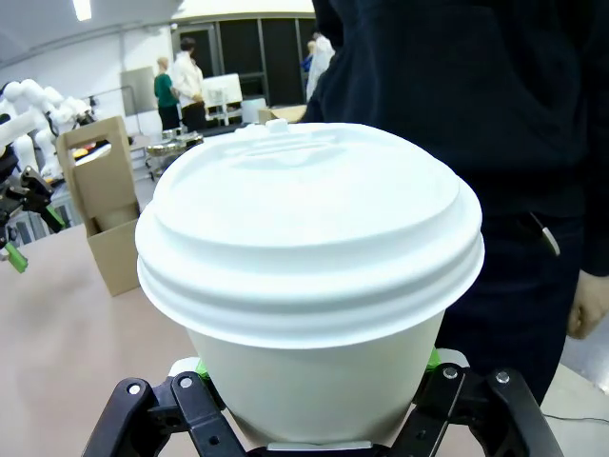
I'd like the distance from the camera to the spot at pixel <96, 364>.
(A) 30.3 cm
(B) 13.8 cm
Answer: (A) 30.3 cm
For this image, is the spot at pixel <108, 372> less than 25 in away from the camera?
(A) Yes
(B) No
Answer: (A) Yes
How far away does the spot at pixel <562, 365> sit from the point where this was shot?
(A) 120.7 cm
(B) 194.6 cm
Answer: (A) 120.7 cm
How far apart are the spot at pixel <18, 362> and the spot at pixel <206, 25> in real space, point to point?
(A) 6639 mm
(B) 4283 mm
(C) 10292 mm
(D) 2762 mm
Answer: (A) 6639 mm
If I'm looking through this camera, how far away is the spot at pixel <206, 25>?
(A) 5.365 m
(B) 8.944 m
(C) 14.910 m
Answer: (A) 5.365 m
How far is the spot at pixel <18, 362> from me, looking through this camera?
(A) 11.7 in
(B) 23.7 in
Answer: (A) 11.7 in
